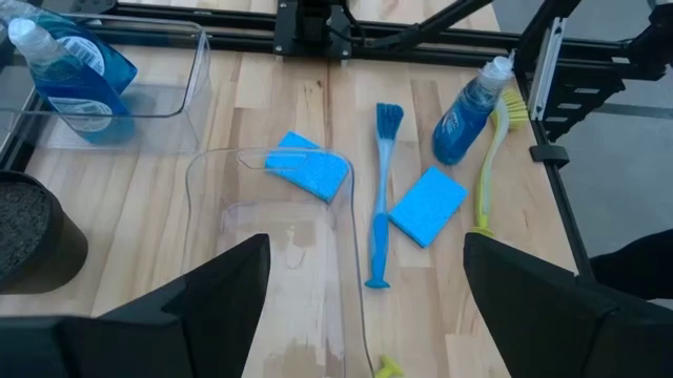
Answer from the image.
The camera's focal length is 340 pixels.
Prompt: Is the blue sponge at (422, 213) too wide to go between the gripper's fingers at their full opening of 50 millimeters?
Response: Yes

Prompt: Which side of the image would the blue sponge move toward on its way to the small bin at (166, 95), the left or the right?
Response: Left

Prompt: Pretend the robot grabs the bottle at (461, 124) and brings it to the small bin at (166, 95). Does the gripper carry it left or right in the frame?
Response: Left

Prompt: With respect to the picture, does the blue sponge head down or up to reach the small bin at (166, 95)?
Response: Up

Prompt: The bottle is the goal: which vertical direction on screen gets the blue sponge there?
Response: Up

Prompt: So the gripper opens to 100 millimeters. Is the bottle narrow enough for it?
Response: Yes

